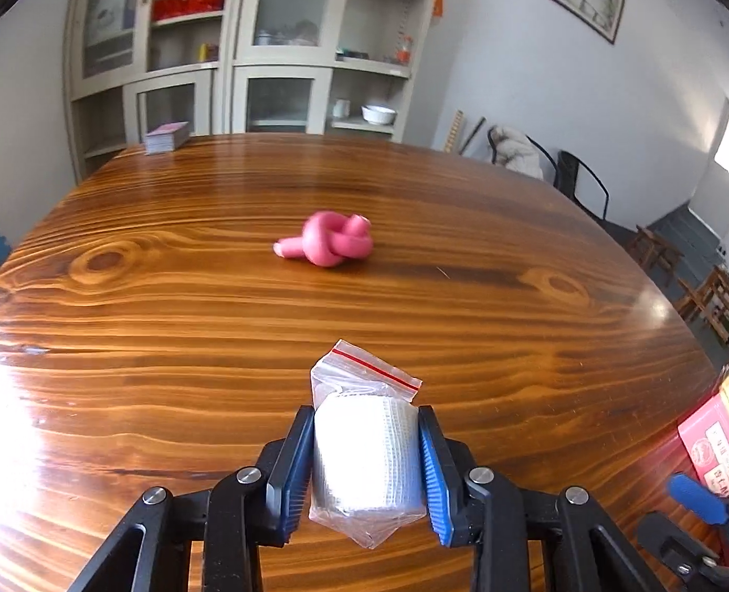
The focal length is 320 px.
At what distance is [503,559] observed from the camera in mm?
41

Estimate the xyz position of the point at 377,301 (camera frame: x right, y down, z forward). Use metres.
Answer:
(0.009, 0.004, 0.218)

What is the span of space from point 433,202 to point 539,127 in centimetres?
198.9

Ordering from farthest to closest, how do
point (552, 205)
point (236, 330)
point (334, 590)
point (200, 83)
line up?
point (200, 83)
point (552, 205)
point (236, 330)
point (334, 590)

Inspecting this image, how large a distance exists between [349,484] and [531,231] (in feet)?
1.317

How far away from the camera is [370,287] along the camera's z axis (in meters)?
0.229

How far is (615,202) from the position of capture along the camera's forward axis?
2.256 m

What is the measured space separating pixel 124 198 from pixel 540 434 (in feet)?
1.489

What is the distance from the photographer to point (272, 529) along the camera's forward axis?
0.184ft

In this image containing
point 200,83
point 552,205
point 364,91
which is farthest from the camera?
point 364,91

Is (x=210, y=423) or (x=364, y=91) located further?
(x=364, y=91)

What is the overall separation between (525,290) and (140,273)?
12.56 inches

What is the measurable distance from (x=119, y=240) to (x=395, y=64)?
144.1 centimetres

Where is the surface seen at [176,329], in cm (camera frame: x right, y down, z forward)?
(-11.4, 1.8, 17.0)

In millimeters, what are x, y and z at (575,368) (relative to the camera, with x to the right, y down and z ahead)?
(160, 51, 202)

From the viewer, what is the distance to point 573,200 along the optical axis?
6.356 feet

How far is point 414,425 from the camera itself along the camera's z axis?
95mm

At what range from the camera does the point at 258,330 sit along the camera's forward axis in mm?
181

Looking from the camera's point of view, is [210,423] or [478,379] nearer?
[210,423]

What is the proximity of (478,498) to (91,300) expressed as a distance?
257 mm

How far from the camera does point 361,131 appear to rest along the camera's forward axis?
1.437m

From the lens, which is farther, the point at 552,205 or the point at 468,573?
the point at 552,205

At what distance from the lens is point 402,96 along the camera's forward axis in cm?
126.7
